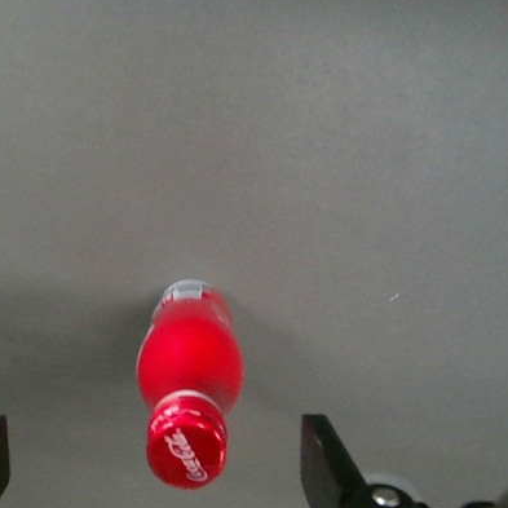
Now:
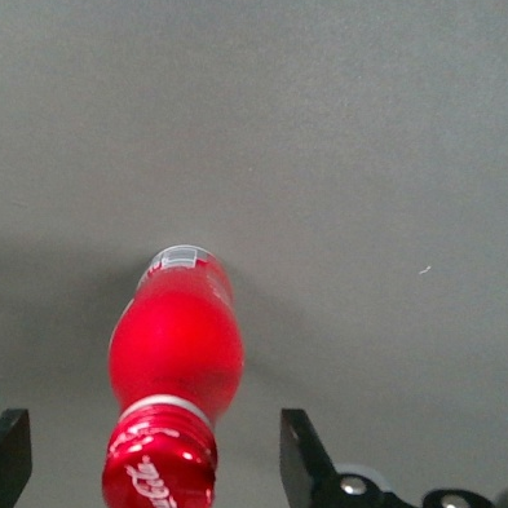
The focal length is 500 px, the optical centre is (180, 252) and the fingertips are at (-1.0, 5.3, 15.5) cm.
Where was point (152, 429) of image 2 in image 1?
[181, 411]
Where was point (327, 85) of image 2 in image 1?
[306, 146]
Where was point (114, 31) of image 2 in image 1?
[129, 105]
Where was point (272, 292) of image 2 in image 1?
[265, 319]
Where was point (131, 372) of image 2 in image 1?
[157, 378]
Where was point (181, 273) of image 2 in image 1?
[190, 303]
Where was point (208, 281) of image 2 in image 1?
[213, 309]
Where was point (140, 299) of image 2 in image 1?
[158, 324]
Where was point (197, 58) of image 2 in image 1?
[198, 126]
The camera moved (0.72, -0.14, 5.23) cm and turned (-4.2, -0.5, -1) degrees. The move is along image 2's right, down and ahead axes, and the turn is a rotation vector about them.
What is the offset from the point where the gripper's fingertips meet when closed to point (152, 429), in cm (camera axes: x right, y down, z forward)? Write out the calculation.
Same point in image 1: (181, 411)
Lens distortion: small
Without the rotation = (181, 411) rotated by (4.2, 0.5, 1) degrees = (183, 372)
Shift in y = 372 − 429 = -57 px
Pixels from centre = 372 − 252 = 120 px
Depth = (focal length × move down − pixels from centre × move ahead) / shift = (500 × (-0.14) − 120 × 5.23) / (-57) = (-70 − 627.6) / (-57) = -697.6 / (-57) = 12.2 cm
Right of the camera = (x − centre x) × depth / focal length = (152 − 180) × 12.2 / 500 = -0.7 cm
Down from the camera = (y − centre y) × depth / focal length = (429 − 252) × 12.2 / 500 = 4.3 cm
Offset = (right, down, depth) − fingertips = (-0.7, 4.3, 12.2) − (-1.0, 5.3, 15.5) = (0.3, -1.0, -3.3) cm
Between the fingers? maybe
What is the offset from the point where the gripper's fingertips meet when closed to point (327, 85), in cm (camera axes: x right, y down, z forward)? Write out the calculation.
Same point in image 1: (306, 146)
Lens distortion: small
Without the rotation = (306, 146) rotated by (4.2, 0.5, 1) degrees = (315, 109)
Shift in y = 109 − 85 = 24 px
Pixels from centre = 109 − 252 = -143 px
Depth = (focal length × move down − pixels from centre × move ahead) / shift = (500 × (-0.14) − (-143) × 5.23) / 24 = (-70 − (-747.89)) / 24 = 677.89 / 24 = 28.2 cm
Right of the camera = (x − centre x) × depth / focal length = (327 − 180) × 28.2 / 500 = 8.3 cm
Down from the camera = (y − centre y) × depth / focal length = (85 − 252) × 28.2 / 500 = -9.4 cm
Offset = (right, down, depth) − fingertips = (8.3, -9.4, 28.2) − (-1.0, 5.3, 15.5) = (9.3, -14.7, 12.7) cm
Between the fingers? no
